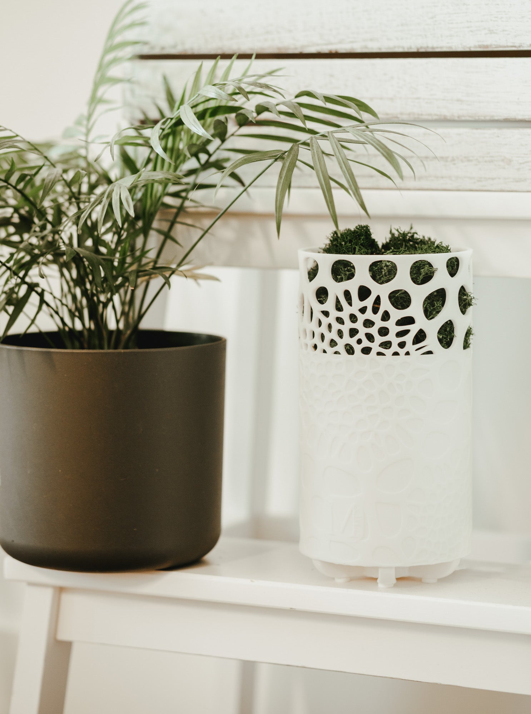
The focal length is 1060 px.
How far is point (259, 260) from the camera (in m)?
0.888
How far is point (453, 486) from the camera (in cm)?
73.6
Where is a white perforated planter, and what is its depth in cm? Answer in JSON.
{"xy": [384, 417], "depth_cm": 71.8}
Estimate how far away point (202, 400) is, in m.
0.750
